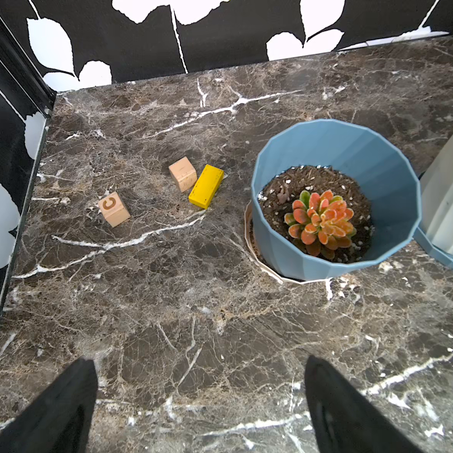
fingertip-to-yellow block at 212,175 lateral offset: right by 2 cm
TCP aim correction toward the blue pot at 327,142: right by 13 cm, up by 4 cm
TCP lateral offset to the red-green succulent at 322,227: right by 11 cm
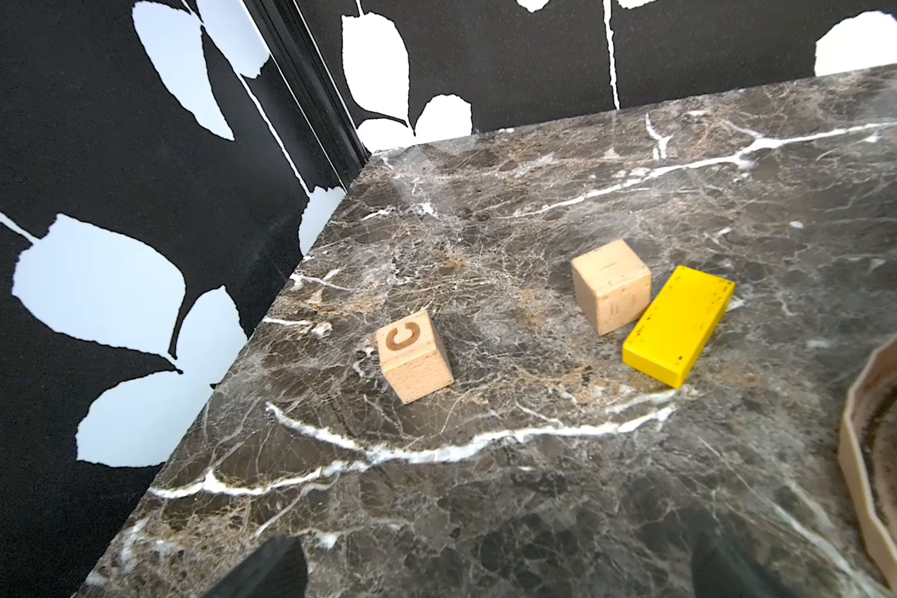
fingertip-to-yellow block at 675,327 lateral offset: right by 8 cm
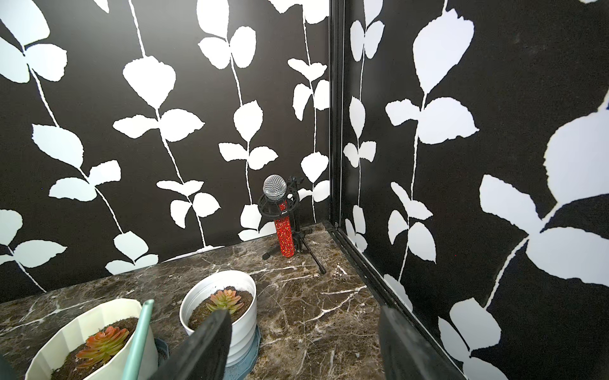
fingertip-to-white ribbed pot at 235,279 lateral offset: left by 14 cm
